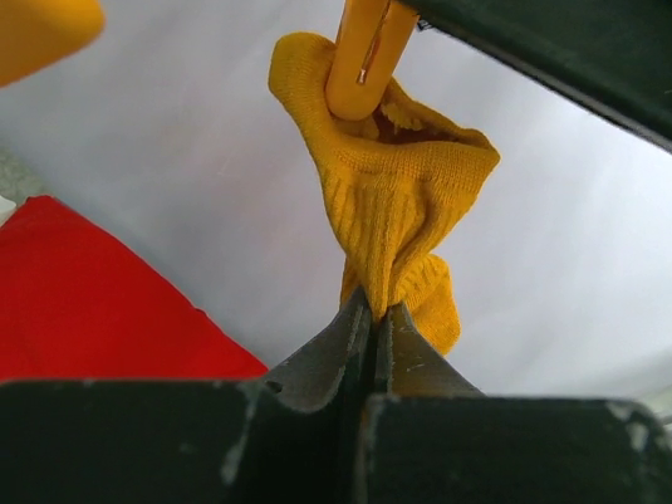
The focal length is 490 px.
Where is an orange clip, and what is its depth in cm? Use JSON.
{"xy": [378, 23], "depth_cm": 11.6}
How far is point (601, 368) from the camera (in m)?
0.615
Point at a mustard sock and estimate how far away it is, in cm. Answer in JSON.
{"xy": [403, 172], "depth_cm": 12.8}
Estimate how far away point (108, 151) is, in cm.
46.9
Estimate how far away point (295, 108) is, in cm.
13.0
